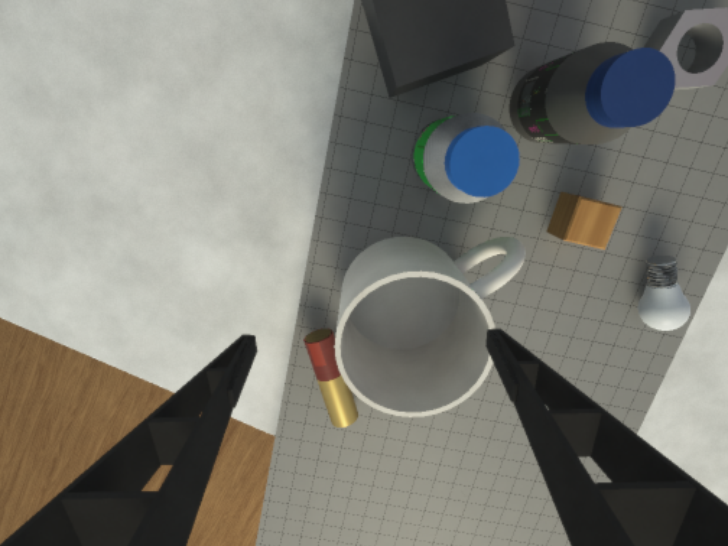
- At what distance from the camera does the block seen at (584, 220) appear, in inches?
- 10.2 inches
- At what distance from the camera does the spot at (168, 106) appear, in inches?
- 10.5 inches
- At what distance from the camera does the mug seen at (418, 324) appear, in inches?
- 11.9 inches
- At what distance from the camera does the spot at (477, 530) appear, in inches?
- 14.4 inches
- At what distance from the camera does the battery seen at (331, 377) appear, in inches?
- 11.7 inches
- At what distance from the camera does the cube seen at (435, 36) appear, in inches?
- 7.9 inches
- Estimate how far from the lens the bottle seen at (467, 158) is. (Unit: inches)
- 7.3 inches
